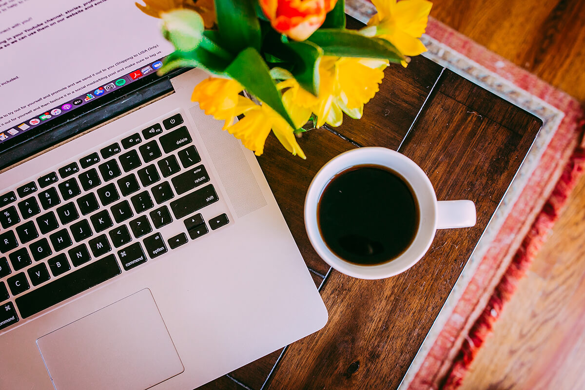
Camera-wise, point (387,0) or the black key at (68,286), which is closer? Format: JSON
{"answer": "point (387,0)"}
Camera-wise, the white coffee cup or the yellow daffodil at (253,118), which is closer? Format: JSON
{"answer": "yellow daffodil"}
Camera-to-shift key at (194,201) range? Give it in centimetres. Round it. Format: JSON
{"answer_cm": 40}
